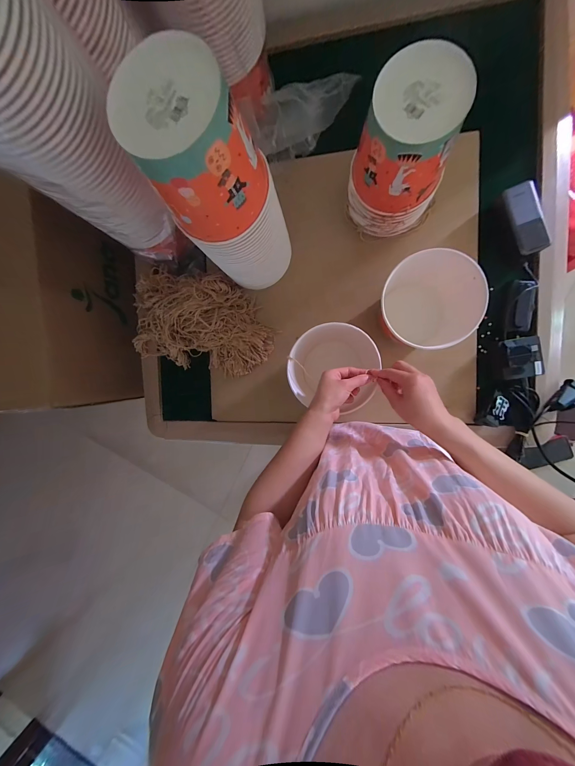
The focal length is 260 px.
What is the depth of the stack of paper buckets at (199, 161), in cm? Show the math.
Edge pixels: (139, 43), (261, 290)
Physical span: about 44.0 cm
Span in pixels = sqrt((261 - 139)^2 + (290 - 43)^2) = 275 px
Depth = focal length * physical span / span in pixels = 260 * 44.0 / 275 = 41.6 cm
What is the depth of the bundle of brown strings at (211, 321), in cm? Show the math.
Edge pixels: (133, 340), (273, 339)
Physical span: about 32.2 cm
Span in pixels = sqrt((273 - 133)^2 + (340 - 339)^2) = 140 px
Depth = focal length * physical span / span in pixels = 260 * 32.2 / 140 = 59.8 cm
